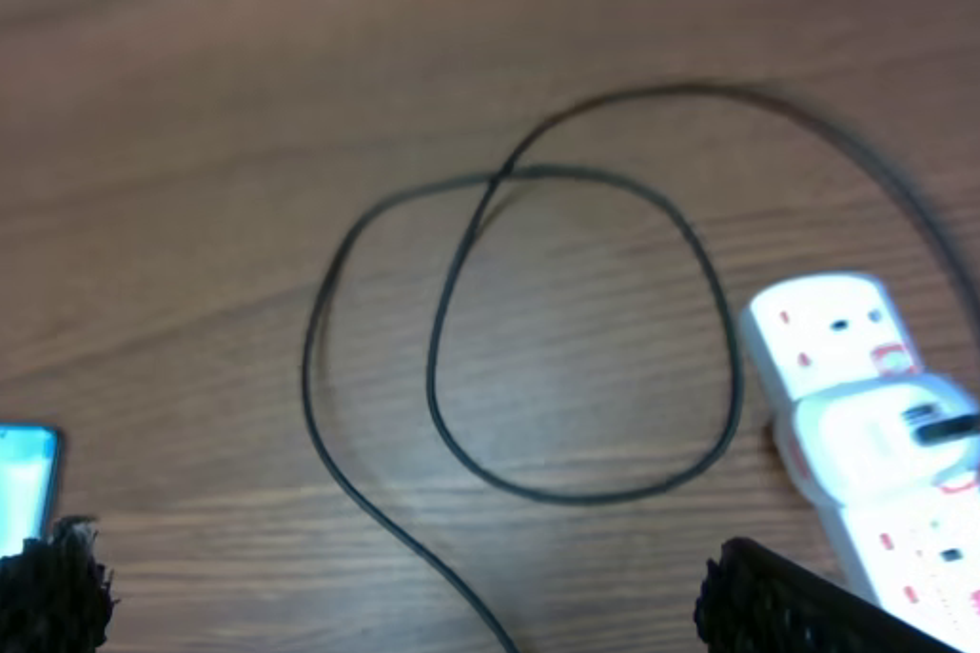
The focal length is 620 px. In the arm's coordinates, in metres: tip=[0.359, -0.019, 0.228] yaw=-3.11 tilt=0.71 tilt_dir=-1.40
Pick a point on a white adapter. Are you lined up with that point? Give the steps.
White adapter: at (893, 488)
Going straight down, the gripper lands at: (473, 528)
Gap right in the picture ≈ 0.171 m
Gap up in the picture ≈ 0.018 m
Picture right, in the arm's axes = (cos(yaw), sin(yaw)) = (cos(-3.11), sin(-3.11)) = (-1.000, -0.032)
Picture up, in the arm's axes = (-sin(yaw), cos(yaw)) = (0.032, -1.000)
Move = gap right × picture right + gap up × picture up = 0.171 × (-1.000, -0.032) + 0.018 × (0.032, -1.000) = (-0.170, -0.023) m
New position = tip + move = (0.359, -0.019) + (-0.170, -0.023) = (0.189, -0.042) m
Length of the move = √((-0.170)² + (-0.023)²) = 0.172 m
Lined up (within 0.02 m)? 0.172 ≥ 0.02, so no
